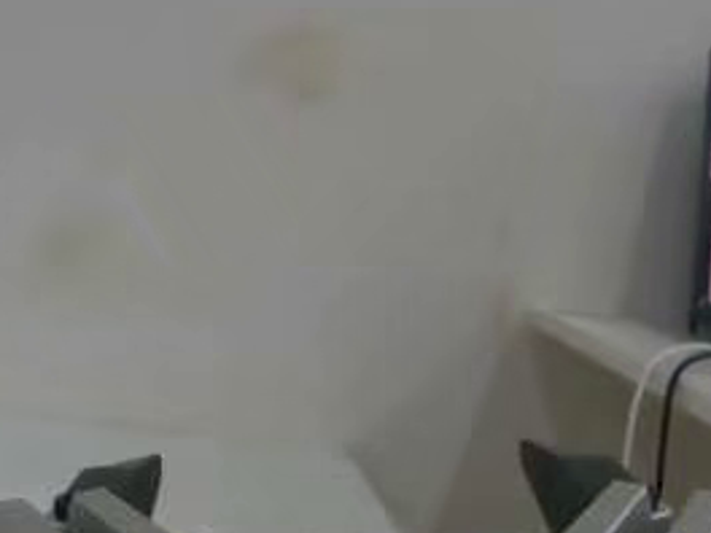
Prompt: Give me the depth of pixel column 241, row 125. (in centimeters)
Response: 73.0 cm

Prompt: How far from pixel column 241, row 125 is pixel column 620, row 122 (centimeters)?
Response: 35.0 cm

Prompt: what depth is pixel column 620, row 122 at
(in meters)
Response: 0.827 m

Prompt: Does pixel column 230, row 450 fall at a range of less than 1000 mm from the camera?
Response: yes

